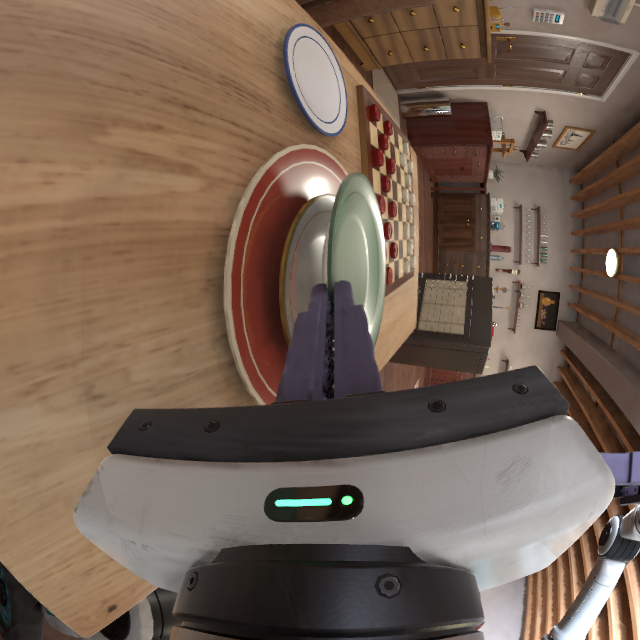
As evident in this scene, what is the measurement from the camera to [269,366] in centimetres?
24.2

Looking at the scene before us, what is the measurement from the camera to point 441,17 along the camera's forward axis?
87.0cm

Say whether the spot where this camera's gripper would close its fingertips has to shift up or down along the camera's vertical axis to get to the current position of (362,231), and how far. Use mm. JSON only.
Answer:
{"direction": "up", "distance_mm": 71}

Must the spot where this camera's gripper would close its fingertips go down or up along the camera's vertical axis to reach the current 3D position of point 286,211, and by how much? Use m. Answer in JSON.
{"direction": "up", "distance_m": 0.078}

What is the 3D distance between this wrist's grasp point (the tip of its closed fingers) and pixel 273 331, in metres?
0.070

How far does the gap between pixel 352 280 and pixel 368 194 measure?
85mm

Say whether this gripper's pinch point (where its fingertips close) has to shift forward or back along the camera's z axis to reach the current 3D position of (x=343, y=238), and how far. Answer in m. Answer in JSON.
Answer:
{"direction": "forward", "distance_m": 0.029}

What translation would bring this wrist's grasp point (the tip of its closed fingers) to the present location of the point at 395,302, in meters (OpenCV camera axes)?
(0.157, -0.024, 0.448)

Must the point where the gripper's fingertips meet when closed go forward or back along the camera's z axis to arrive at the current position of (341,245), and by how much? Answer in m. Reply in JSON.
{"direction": "forward", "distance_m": 0.025}

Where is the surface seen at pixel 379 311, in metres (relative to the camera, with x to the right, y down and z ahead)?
(0.064, -0.009, 0.325)

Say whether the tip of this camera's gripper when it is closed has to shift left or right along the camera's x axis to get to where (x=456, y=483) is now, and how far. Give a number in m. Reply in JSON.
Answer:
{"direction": "right", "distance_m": 0.016}

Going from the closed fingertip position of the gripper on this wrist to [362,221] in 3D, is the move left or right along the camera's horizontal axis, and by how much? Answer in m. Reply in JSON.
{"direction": "right", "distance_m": 0.031}

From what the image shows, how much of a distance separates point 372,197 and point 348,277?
3.56 inches

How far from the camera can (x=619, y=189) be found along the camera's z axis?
206.8 centimetres

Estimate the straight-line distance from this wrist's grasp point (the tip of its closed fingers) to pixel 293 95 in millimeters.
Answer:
198

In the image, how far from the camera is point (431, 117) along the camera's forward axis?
7.654 ft

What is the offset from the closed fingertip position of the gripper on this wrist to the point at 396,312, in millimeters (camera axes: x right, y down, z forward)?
(163, -2, 465)

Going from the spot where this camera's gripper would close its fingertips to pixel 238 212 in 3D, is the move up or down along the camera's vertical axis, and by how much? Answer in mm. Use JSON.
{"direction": "up", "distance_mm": 55}

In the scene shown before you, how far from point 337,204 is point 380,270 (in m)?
0.151

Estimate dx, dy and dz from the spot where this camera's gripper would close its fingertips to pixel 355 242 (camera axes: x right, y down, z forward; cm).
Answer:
(2.3, -5.5, 5.9)
